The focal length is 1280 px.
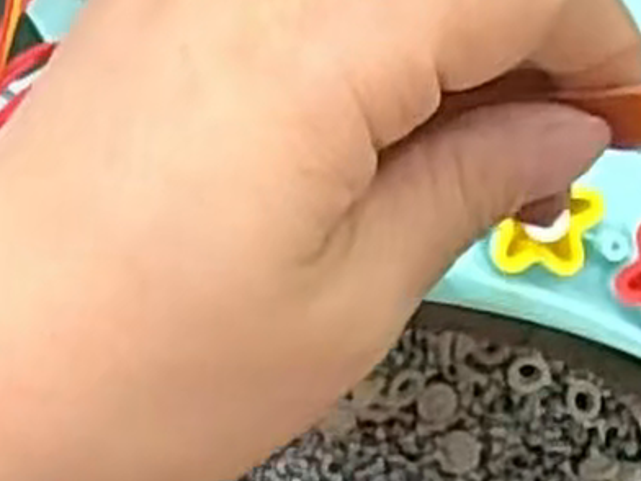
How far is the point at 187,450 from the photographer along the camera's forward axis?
6.72 inches

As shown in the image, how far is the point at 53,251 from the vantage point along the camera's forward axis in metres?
0.17

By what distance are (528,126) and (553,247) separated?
9.2cm

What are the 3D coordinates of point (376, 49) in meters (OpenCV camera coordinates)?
(0.007, -0.024, 0.162)

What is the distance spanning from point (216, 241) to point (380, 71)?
0.03 m

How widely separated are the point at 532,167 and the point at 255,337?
0.176 feet

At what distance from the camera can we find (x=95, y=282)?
6.46 inches

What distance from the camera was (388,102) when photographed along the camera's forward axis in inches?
6.48

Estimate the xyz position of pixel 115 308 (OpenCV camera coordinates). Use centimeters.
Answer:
(-2.6, 0.9, 16.4)

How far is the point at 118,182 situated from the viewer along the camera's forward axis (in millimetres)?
165

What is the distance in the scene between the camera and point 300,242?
0.542 ft

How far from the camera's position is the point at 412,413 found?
0.30 metres

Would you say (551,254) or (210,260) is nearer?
(210,260)

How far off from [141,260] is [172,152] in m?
0.01

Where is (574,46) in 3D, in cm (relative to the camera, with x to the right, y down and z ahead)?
(3.6, -2.8, 17.9)

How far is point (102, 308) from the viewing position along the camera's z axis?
16.4cm

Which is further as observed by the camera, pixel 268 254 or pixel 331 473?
pixel 331 473

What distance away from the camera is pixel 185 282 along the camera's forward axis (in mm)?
164

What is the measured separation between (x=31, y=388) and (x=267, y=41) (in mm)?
54

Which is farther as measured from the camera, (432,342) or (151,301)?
(432,342)

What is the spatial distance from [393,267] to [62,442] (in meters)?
0.05
